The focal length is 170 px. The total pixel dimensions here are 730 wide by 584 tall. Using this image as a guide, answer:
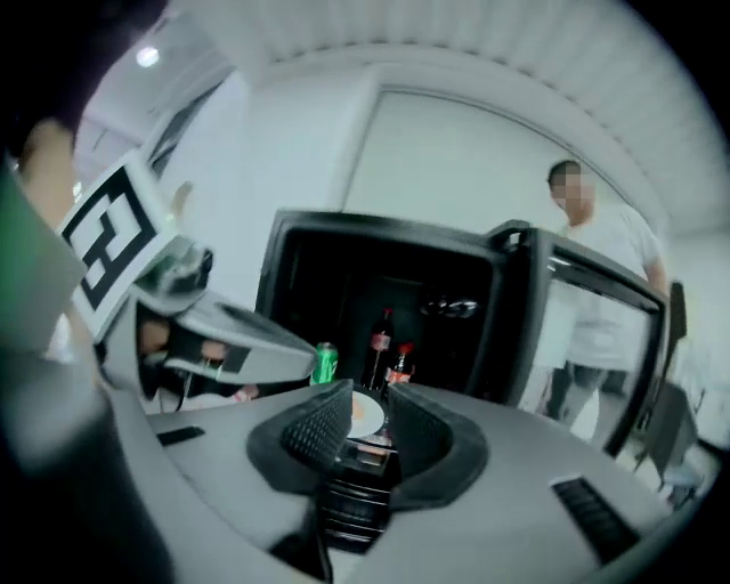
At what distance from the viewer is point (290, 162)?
794mm

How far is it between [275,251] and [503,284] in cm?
35.3

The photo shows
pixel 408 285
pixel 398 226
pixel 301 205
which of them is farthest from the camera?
pixel 301 205

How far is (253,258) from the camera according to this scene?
2.635ft

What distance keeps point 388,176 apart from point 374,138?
344 mm

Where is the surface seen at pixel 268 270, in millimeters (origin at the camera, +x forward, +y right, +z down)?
(264, -164, -37)

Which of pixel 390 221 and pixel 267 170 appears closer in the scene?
pixel 390 221

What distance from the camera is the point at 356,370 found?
53.2 centimetres

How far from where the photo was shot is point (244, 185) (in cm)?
83.3

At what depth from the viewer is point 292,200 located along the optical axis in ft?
2.56

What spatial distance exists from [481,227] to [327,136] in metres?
1.04

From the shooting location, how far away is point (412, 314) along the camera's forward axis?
517 mm

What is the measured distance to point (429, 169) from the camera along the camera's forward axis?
0.90m

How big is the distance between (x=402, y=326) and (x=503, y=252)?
36.4 cm

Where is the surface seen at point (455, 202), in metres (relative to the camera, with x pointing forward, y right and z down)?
(0.891, 0.526, -0.541)

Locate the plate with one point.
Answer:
[363, 411]

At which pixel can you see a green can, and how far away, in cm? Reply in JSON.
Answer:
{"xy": [325, 363], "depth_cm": 40.5}

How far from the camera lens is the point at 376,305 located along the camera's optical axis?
540 millimetres

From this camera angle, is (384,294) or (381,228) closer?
(381,228)
